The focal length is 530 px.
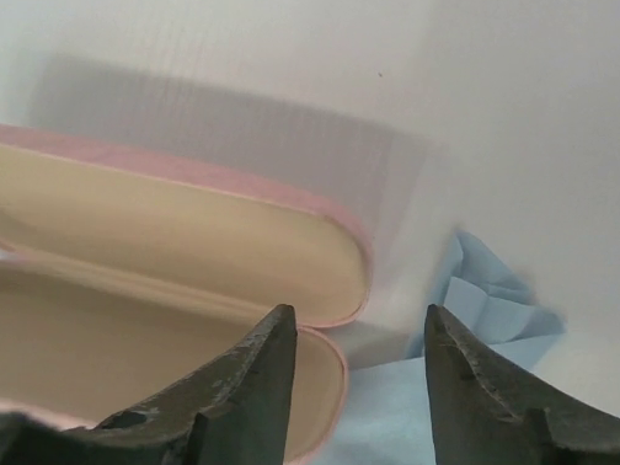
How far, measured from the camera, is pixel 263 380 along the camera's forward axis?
96 millimetres

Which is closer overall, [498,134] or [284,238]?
[284,238]

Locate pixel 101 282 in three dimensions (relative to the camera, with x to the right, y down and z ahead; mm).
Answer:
(-82, 20, 219)

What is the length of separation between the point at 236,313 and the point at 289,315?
0.245ft

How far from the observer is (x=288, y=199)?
0.16m

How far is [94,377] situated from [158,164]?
76 mm

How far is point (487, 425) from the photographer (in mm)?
72

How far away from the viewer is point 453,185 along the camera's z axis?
0.20 m

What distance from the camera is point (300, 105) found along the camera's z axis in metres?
0.21

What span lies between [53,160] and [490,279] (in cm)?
15.2

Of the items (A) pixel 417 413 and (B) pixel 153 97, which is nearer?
(A) pixel 417 413

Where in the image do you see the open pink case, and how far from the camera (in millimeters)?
(123, 242), 202 millimeters

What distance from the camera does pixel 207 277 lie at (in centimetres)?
20.2

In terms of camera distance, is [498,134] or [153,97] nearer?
[498,134]

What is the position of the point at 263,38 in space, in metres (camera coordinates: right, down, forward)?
(-0.017, -0.076, 0.214)

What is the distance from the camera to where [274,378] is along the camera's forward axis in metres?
0.11

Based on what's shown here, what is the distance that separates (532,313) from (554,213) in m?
0.04

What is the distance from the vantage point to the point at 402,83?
20.2cm
